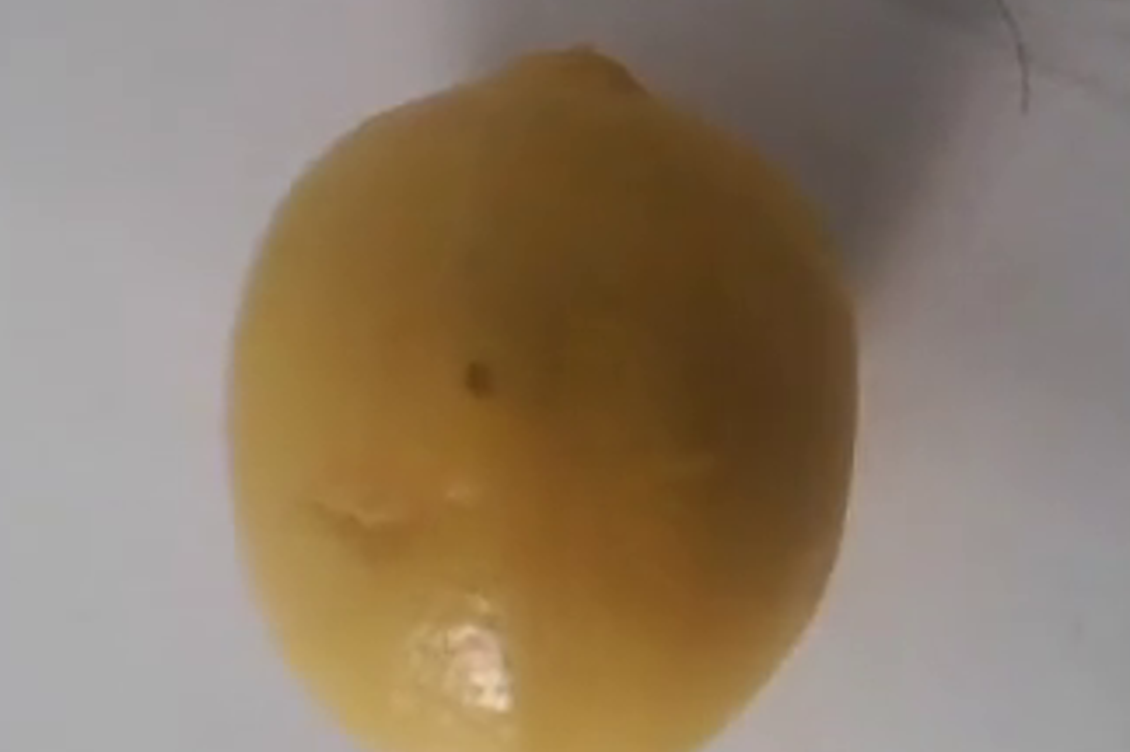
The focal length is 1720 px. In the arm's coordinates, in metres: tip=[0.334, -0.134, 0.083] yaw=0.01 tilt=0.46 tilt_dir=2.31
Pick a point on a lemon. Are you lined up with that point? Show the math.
Lemon: at (544, 421)
Going straight down, the gripper lands at: (592, 598)
Gap right in the picture: about -0.003 m
Gap up in the picture: about 0.014 m
Picture right, in the arm's axes = (cos(yaw), sin(yaw)) = (cos(0.01), sin(0.01)) = (1.000, 0.010)
Picture up, in the arm's axes = (-sin(yaw), cos(yaw)) = (-0.010, 1.000)
Move = gap right * picture right + gap up * picture up = -0.003 * (1.000, 0.010) + 0.014 * (-0.010, 1.000) = (-0.003, 0.014) m
New position = tip + move = (0.334, -0.134) + (-0.003, 0.014) = (0.331, -0.120) m
Distance to move = sqrt((-0.003)^2 + 0.014^2) = 0.014 m
Lined up (within 0.02 m)? 0.014 < 0.02, so yes
